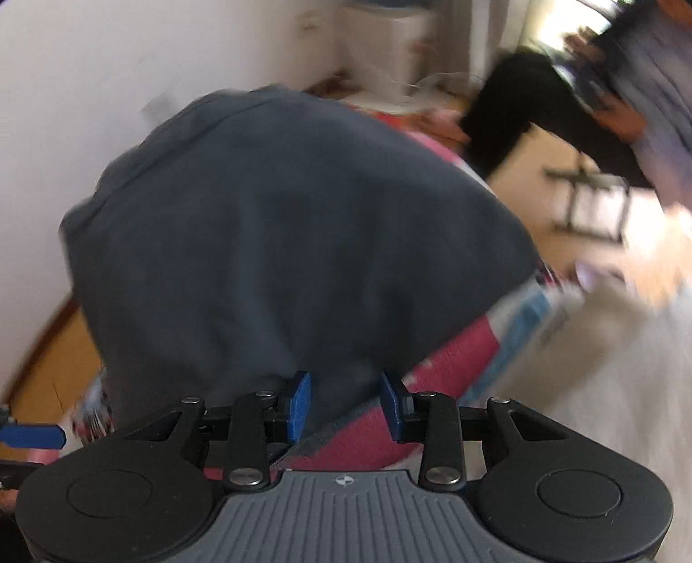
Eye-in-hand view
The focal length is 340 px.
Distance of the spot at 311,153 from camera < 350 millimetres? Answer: yes
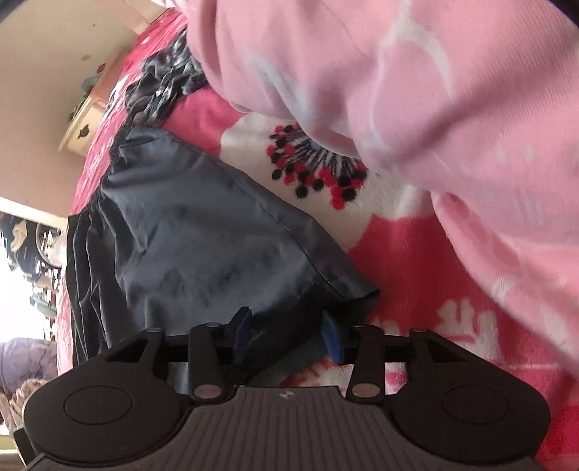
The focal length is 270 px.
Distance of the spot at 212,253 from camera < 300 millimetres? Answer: yes
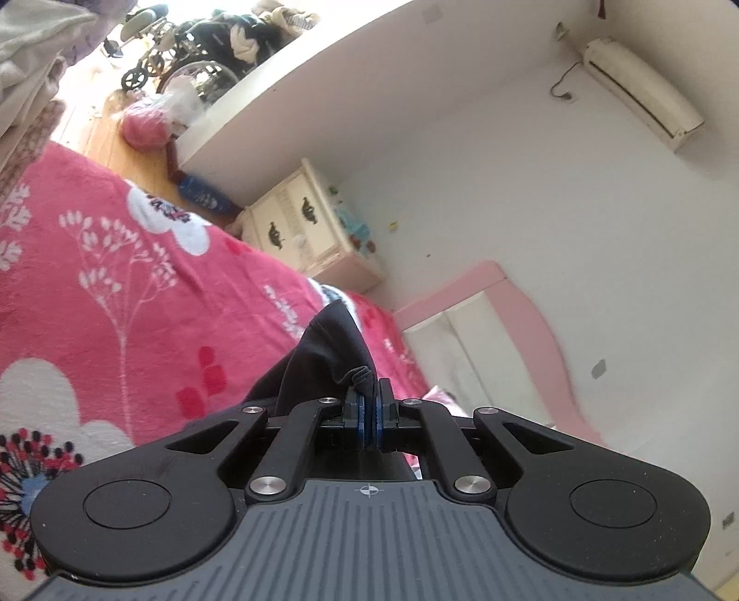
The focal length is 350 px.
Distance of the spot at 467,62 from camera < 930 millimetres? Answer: no
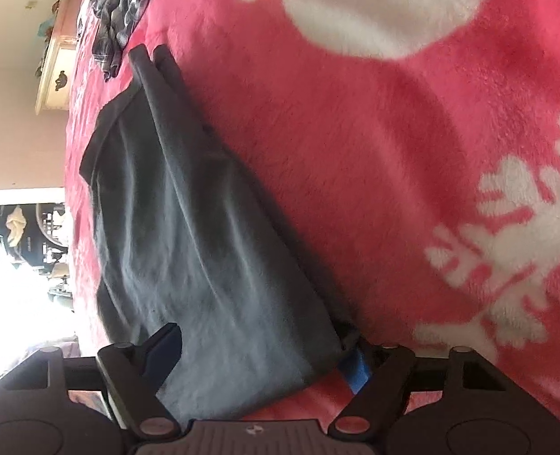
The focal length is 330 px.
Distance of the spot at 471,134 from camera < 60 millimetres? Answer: no
